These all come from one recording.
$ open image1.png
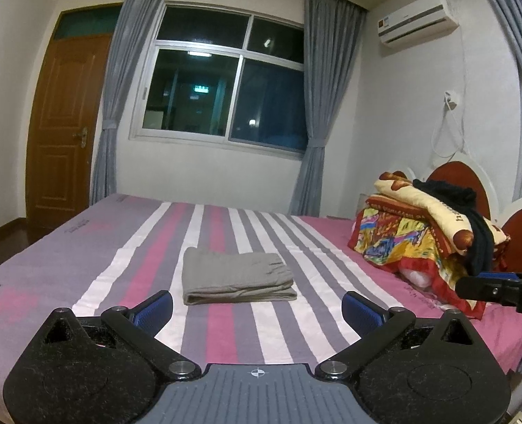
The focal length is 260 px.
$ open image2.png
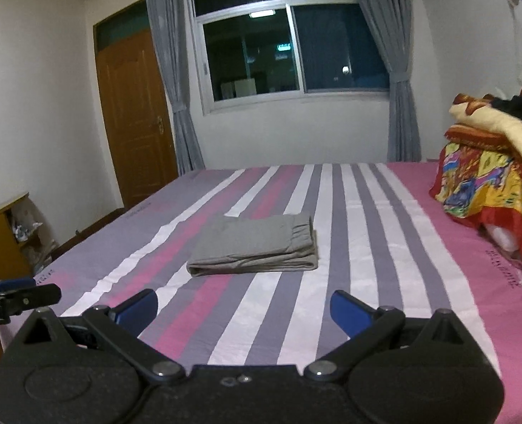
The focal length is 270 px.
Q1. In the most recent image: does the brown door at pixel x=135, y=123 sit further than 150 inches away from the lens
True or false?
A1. false

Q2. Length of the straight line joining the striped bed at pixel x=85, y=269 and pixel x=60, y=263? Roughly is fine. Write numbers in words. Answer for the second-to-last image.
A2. three inches

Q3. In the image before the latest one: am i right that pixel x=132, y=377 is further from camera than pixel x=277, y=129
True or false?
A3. false

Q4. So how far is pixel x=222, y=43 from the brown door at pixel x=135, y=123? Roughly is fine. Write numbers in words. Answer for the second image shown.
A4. forty-four inches

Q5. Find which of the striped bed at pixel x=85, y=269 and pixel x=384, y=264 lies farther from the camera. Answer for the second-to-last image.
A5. pixel x=384, y=264

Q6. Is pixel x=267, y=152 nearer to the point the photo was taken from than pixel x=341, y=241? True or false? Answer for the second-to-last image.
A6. false

